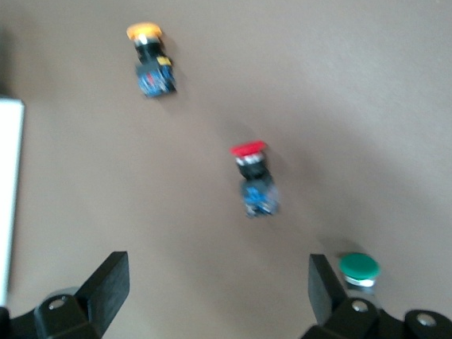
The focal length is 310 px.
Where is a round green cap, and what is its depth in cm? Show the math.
Location: (359, 266)
Opposite edges: (339, 266), (379, 266)
Apparent size = 379 - 339 = 40 px
Actual size ~ 3.9 cm
Depth = focal length * actual size / apparent size = 310 * 3.9 / 40 = 30.2 cm
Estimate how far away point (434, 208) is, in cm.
30.5
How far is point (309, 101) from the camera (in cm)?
33.1
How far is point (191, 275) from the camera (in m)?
0.407
